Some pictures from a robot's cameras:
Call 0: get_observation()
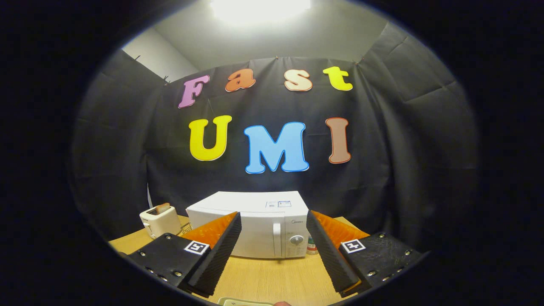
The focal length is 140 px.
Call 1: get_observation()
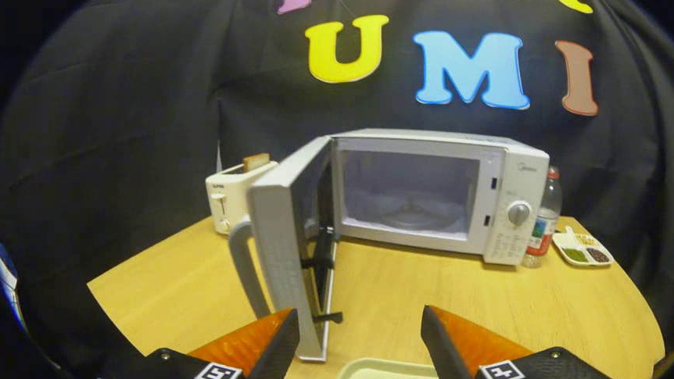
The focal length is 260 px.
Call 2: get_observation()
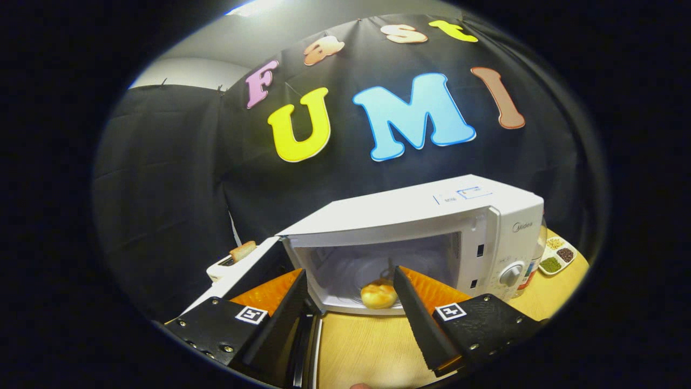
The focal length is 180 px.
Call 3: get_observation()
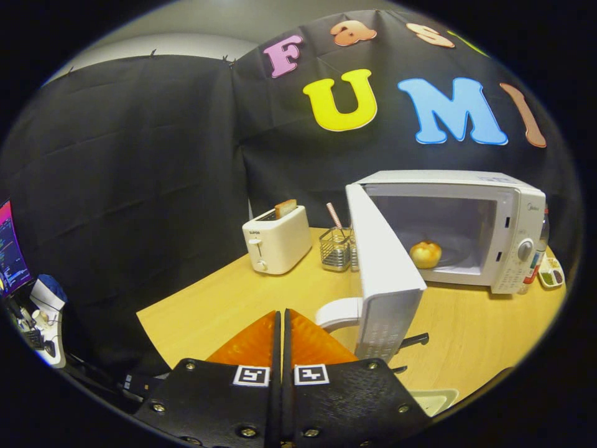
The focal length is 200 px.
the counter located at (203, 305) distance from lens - 445mm.
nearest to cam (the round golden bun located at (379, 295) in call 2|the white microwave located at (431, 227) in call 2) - The white microwave.
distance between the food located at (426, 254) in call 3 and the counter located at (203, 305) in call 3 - 541mm.
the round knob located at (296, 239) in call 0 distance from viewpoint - 342mm.
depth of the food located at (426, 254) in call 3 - 352mm.
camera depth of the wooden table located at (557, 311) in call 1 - 233mm.
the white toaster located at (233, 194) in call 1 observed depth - 551mm.
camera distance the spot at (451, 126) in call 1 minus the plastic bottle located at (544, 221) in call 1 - 347mm.
